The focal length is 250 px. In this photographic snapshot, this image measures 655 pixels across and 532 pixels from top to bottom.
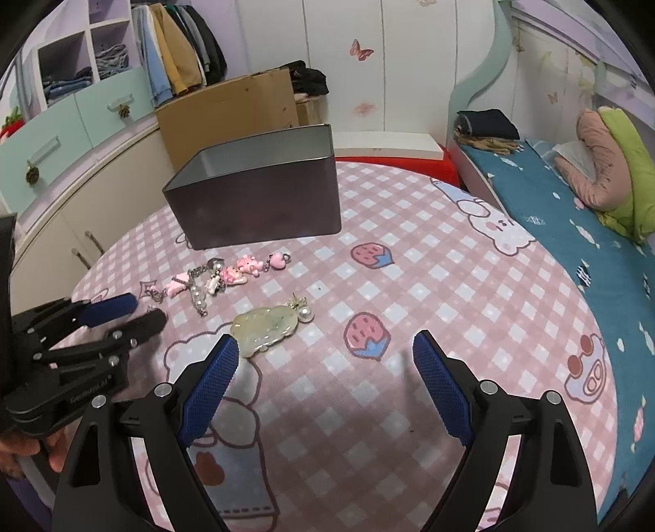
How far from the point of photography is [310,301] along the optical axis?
168 millimetres

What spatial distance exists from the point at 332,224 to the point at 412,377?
131mm

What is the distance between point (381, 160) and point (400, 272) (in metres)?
1.08

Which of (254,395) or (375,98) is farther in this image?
(375,98)

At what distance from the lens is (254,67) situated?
1044 millimetres

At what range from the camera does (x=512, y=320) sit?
13.4cm

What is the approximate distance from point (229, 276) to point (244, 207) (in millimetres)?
55

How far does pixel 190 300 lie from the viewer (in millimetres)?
180

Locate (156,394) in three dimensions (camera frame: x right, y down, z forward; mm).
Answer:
(-55, 40, 64)

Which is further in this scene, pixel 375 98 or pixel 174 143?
pixel 375 98

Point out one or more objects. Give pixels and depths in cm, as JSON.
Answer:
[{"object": "jade pendant", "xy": [266, 327], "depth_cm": 14.9}]

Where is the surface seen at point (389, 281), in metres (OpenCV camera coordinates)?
(0.046, 0.006, 0.171)

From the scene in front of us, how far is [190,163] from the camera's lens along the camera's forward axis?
212 millimetres

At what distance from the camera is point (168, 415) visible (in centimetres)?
5.9

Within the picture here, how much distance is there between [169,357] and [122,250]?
196mm

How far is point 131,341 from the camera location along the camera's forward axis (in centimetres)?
12.4

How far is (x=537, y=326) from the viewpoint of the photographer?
12.6 cm

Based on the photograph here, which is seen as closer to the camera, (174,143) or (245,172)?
(245,172)
